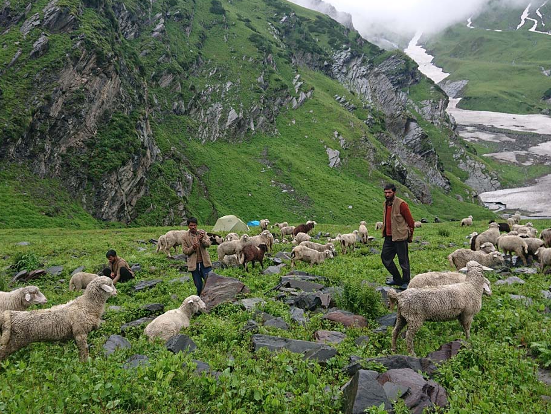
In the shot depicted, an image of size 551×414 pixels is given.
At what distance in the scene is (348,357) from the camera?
7383mm

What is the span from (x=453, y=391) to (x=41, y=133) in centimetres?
5607

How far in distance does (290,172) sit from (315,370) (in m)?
65.5

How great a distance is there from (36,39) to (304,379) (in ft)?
215

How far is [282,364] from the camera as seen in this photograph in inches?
276

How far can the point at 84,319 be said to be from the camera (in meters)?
8.93

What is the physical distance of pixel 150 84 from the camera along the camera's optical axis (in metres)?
77.3

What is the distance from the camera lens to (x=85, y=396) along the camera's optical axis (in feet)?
18.8

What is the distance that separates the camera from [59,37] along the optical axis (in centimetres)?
5515

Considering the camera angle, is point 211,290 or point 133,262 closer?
point 211,290

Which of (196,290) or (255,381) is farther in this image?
(196,290)

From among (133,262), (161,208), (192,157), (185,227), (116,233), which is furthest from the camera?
(192,157)

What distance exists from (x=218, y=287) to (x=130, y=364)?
18.7 ft

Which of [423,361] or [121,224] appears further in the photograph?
[121,224]

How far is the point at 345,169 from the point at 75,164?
52482mm

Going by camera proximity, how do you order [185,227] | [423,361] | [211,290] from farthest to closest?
[185,227], [211,290], [423,361]

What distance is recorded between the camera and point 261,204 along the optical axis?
6198 centimetres

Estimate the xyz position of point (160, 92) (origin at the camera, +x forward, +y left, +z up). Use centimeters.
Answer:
(7819, 2508, 2481)

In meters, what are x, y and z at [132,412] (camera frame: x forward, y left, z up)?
(5.69, 2.29, -3.28)

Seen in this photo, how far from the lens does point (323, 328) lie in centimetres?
966

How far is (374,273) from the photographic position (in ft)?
49.4

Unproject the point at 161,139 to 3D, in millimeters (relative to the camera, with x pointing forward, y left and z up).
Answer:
(65173, 20821, 12240)

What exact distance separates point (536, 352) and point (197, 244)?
1037 cm
